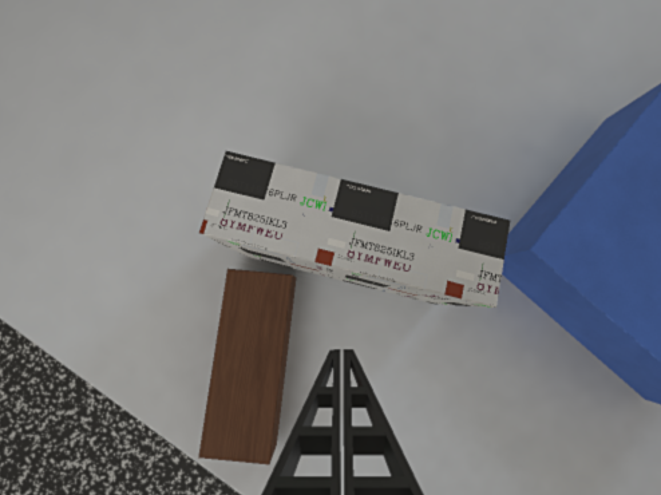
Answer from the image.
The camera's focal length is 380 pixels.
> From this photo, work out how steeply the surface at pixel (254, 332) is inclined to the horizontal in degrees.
0
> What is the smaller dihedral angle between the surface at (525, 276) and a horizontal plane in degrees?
90
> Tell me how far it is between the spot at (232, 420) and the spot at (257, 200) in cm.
16
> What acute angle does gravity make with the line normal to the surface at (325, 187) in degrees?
0
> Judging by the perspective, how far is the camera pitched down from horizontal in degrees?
83
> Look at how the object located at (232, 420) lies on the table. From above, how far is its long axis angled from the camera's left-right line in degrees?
84
